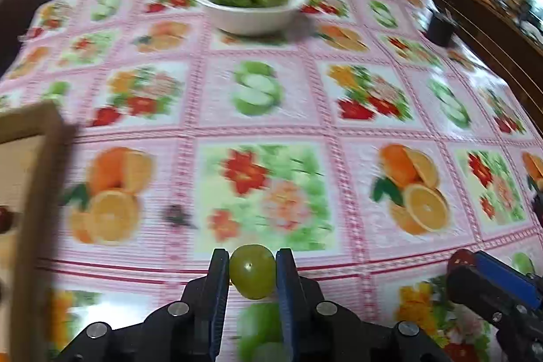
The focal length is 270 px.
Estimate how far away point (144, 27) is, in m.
0.331
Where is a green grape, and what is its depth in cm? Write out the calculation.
Position in the image: (251, 264)
Edge pixels: (252, 244), (252, 299)
Span in pixels = 299 - 244 = 55 px
True span ≈ 2.6 cm
Distance from the camera = focal length * true span / span in pixels = 270 * 2.6 / 55 = 12.8 cm
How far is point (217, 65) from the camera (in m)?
0.276
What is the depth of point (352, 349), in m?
0.061
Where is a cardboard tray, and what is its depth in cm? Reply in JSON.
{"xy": [21, 181], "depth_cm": 18.6}
